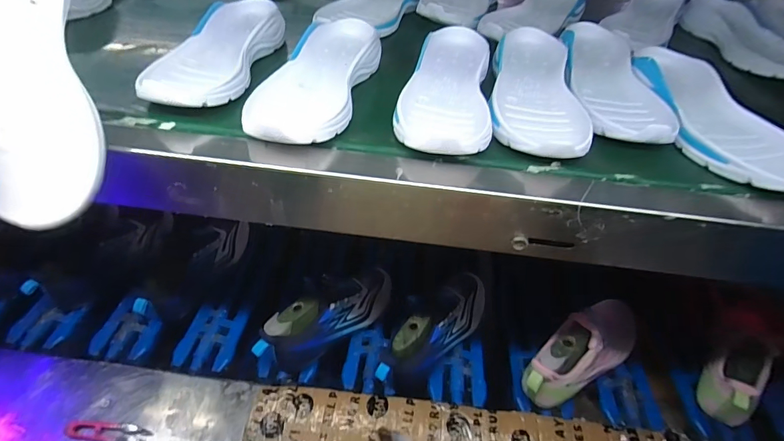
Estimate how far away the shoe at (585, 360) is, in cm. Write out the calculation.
Edge pixels: (522, 390), (633, 313)
Actual size parallel to the image plane ≈ 21.1 cm
Size in pixels = √((633 - 522)² + (390 - 313)²) = 135 px
Focal length ≈ 410 px
Depth = focal length × actual size / size in pixels = 410 × 21.1 / 135 = 64.1 cm
